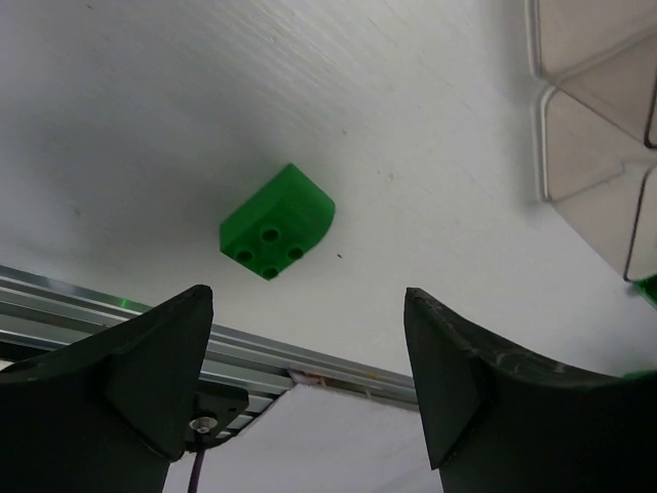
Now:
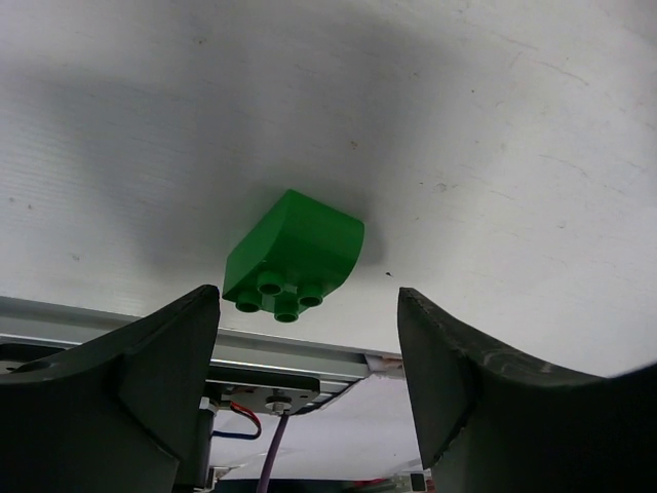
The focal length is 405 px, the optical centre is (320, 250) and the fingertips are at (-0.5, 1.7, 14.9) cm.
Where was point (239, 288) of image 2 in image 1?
[237, 241]
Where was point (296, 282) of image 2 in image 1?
[286, 237]
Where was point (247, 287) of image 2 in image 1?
[246, 239]
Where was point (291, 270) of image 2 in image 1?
[283, 228]
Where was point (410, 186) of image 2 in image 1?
[371, 173]
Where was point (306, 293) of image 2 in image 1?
[294, 245]
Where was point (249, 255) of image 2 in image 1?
[249, 216]
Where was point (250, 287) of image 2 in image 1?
[249, 238]
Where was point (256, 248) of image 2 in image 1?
[256, 209]
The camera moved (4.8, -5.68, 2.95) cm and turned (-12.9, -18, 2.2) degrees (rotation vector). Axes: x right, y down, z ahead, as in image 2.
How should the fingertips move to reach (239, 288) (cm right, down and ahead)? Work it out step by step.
In image 1: (237, 241)
Lens distortion: small
With the camera's turn undone = (237, 241) rotated by (12.9, 18, -2.2) degrees = (363, 149)
Shift in y = 149 − 288 = -139 px
Pixels from centre = 149 − 250 = -101 px
Depth = (focal length × move down − pixels from centre × move ahead) ÷ shift = (405 × (-5.68) − (-101) × 2.95) ÷ (-139) = (-2300.4 − (-297.95)) ÷ (-139) = -2002.45 ÷ (-139) = 14.4 cm
Right of the camera = (x − centre x) × depth ÷ focal length = (239 − 320) × 14.4 ÷ 405 = -2.9 cm
Down from the camera = (y − centre y) × depth ÷ focal length = (288 − 250) × 14.4 ÷ 405 = 1.4 cm
Offset = (right, down, depth) − fingertips = (-2.9, 1.4, 14.4) − (-0.5, 1.7, 14.9) = (-2.4, -0.3, -0.5) cm
If I closed now, would that point be between the fingertips? maybe
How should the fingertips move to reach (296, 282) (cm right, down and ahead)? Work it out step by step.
In image 1: (286, 237)
Lens distortion: small
With the camera's turn undone = (286, 237) rotated by (12.9, 18, -2.2) degrees = (414, 140)
Shift in y = 140 − 282 = -142 px
Pixels from centre = 140 − 250 = -110 px
Depth = (focal length × move down − pixels from centre × move ahead) ÷ shift = (405 × (-5.68) − (-110) × 2.95) ÷ (-142) = (-2300.4 − (-324.5)) ÷ (-142) = -1975.9 ÷ (-142) = 13.9 cm
Right of the camera = (x − centre x) × depth ÷ focal length = (296 − 320) × 13.9 ÷ 405 = -0.8 cm
Down from the camera = (y − centre y) × depth ÷ focal length = (282 − 250) × 13.9 ÷ 405 = 1.1 cm
Offset = (right, down, depth) − fingertips = (-0.8, 1.1, 13.9) − (-0.5, 1.7, 14.9) = (-0.3, -0.6, -1.0) cm
If I closed now, would that point be between the fingertips? maybe
